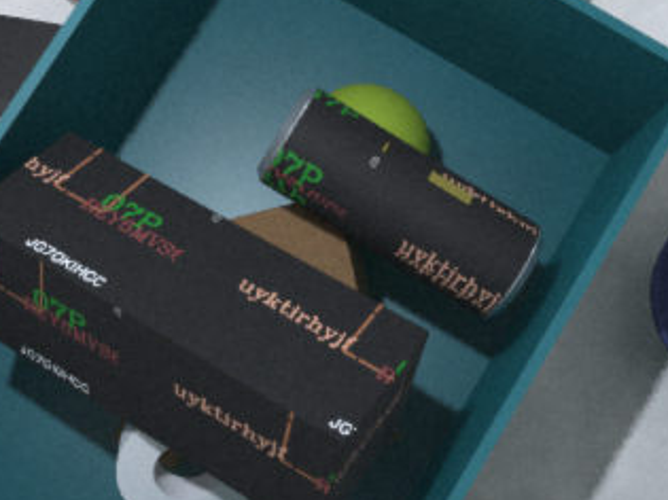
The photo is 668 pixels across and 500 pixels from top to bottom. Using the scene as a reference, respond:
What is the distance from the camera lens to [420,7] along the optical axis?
63.9cm

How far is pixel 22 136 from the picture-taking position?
543 mm

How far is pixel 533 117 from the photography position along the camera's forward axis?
692mm

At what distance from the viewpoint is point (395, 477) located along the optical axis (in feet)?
2.180

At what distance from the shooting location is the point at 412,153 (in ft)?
1.810

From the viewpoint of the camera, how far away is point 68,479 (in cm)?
66.6

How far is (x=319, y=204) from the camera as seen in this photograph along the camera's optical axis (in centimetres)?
54.9

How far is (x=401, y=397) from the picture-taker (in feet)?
1.724

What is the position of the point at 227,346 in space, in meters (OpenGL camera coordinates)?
(-0.044, -0.040, -0.483)

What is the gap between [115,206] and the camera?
1.737 ft
